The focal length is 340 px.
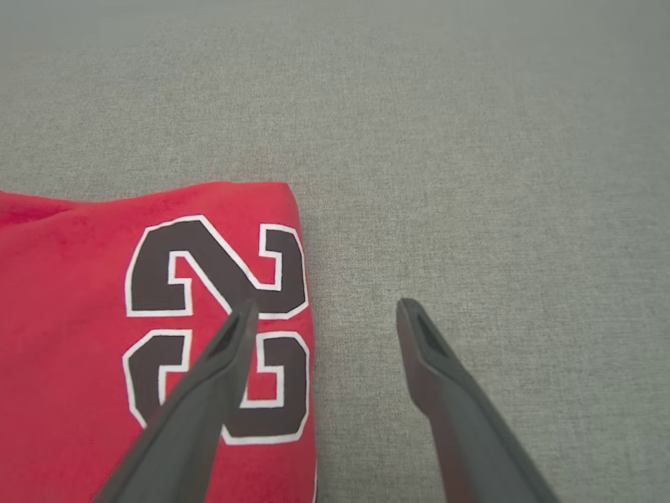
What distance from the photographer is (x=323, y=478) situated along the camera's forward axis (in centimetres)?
14.1

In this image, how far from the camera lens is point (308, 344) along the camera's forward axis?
14.2 centimetres

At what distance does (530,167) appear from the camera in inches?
7.75

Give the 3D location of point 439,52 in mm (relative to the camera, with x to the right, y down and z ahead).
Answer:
(71, -135, 247)

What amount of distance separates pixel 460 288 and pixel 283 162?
12.2 centimetres

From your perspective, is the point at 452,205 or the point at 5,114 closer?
the point at 452,205

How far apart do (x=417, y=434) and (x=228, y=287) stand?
0.102m

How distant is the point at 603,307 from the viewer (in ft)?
0.539

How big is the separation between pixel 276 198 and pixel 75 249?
3.74 inches

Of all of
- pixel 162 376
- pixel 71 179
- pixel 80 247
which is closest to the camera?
pixel 162 376

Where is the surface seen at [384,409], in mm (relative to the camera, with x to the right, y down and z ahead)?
(22, 70, 149)

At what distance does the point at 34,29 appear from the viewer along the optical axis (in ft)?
1.057

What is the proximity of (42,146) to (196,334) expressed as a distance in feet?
0.678

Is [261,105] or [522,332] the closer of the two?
[522,332]

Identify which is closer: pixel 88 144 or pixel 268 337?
pixel 268 337

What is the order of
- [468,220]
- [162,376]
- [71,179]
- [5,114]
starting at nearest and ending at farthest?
[162,376] < [468,220] < [71,179] < [5,114]

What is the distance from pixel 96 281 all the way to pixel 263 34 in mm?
226

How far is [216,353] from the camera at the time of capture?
0.265 ft

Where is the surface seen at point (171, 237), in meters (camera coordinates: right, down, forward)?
(-0.069, -0.006, 0.143)

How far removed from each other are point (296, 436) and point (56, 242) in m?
0.139

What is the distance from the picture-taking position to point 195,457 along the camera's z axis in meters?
0.060

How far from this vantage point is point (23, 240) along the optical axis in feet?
0.505

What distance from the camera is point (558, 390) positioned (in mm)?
150
